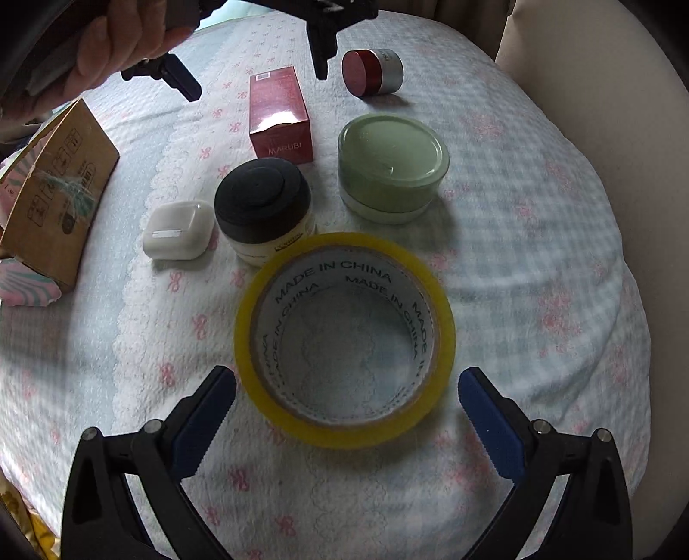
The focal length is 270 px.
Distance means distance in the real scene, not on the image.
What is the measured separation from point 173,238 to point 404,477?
193mm

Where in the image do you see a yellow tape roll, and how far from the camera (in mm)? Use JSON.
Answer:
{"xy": [345, 340], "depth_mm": 137}

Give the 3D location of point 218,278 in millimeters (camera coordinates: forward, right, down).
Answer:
(148, -77, -10)

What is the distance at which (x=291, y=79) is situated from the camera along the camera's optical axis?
6.15 inches

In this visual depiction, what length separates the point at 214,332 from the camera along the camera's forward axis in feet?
0.45

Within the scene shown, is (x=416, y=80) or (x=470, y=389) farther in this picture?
(x=416, y=80)

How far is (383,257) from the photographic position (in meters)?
0.11

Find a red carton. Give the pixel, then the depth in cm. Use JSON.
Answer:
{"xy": [279, 114], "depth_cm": 14.2}

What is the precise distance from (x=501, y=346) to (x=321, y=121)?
0.715 ft

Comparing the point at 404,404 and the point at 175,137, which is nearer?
the point at 404,404

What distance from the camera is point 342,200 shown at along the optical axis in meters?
0.17

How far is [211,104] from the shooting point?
199 mm

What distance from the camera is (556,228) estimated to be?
0.16 m

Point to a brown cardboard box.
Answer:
(56, 190)

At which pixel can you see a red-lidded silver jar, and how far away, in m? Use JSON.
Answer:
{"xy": [373, 71], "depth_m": 0.171}

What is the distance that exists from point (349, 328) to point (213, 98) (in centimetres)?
28.0

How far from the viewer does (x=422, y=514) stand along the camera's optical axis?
102 mm

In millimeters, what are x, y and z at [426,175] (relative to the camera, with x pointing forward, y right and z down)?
(130, 45, -65)

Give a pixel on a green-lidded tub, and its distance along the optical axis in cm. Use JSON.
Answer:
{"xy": [392, 166], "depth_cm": 13.1}

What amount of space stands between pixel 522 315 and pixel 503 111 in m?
0.24

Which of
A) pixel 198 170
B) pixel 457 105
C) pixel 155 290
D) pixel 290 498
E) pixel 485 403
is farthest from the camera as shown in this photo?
pixel 457 105

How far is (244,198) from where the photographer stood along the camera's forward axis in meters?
0.12

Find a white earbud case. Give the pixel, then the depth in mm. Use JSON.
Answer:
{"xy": [179, 231], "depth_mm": 140}
